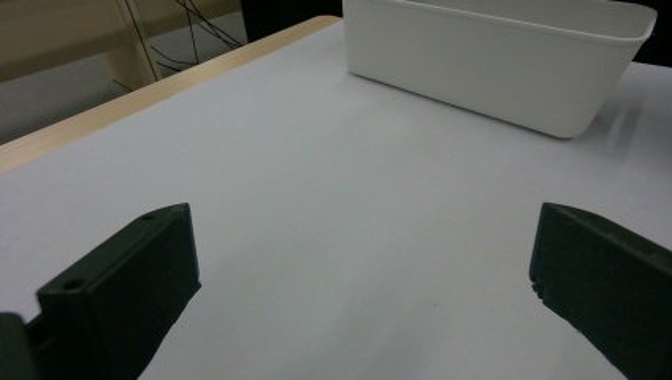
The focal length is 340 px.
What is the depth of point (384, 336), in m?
0.19
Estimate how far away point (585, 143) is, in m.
0.32
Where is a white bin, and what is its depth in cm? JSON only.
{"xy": [522, 59], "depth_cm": 29.4}
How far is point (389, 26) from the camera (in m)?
0.35
